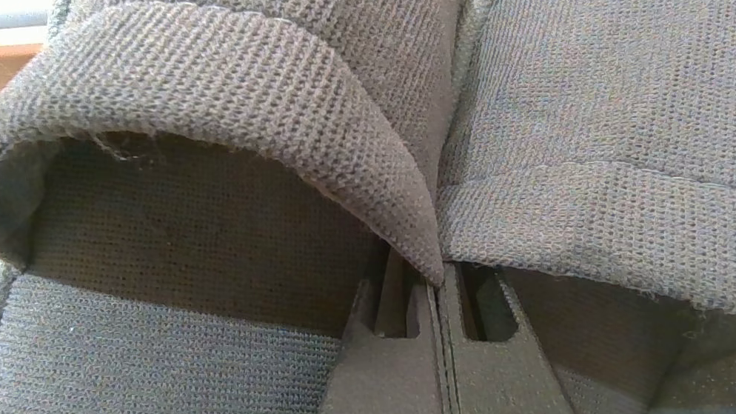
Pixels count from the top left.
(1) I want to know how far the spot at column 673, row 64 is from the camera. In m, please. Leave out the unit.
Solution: 0.121
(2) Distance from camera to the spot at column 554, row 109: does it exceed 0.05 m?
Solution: Yes.
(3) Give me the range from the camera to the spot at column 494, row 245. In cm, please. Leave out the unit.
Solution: 11.0
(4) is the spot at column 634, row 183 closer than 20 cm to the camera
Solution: Yes.
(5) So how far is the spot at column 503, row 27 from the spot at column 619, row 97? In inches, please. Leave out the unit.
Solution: 1.5
